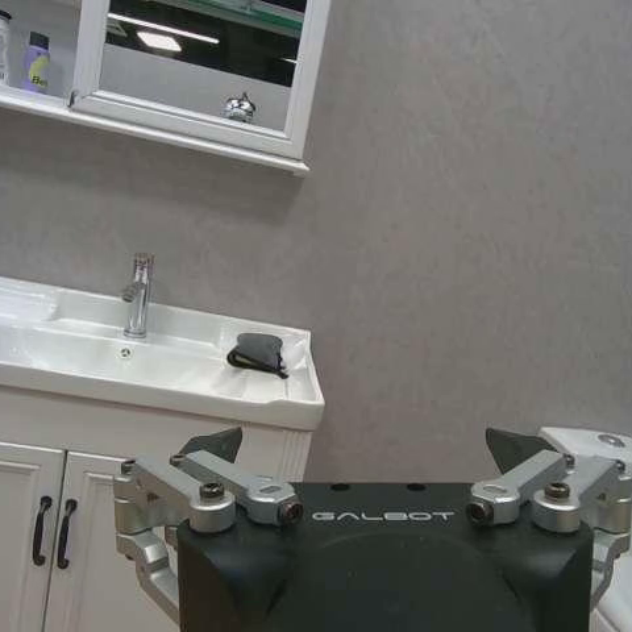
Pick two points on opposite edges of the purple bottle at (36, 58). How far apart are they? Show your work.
Real size ≈ 11.6 cm
Edge pixels: (34, 91), (38, 33)
Apparent size = sqrt((38 - 34)^2 + (91 - 33)^2) = 58 px
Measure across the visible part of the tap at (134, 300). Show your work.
Real size ≈ 18.9 cm
Edge pixels: (131, 337), (140, 254)
Apparent size = sqrt((140 - 131)^2 + (337 - 254)^2) = 83 px
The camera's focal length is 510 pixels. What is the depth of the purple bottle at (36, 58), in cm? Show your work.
Distance = focal length * real size / apparent size = 510 * 11.6 / 58 = 102.0 cm
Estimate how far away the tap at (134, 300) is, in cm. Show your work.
Distance = focal length * real size / apparent size = 510 * 18.9 / 83 = 116.1 cm
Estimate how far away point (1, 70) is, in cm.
102.6
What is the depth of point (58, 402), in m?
0.766
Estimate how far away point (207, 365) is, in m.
1.117
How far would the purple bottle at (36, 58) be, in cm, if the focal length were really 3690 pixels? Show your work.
Distance = focal length * real size / apparent size = 3690 * 11.6 / 58 = 738.0 cm
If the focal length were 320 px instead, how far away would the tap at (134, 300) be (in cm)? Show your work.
Distance = focal length * real size / apparent size = 320 * 18.9 / 83 = 72.9 cm
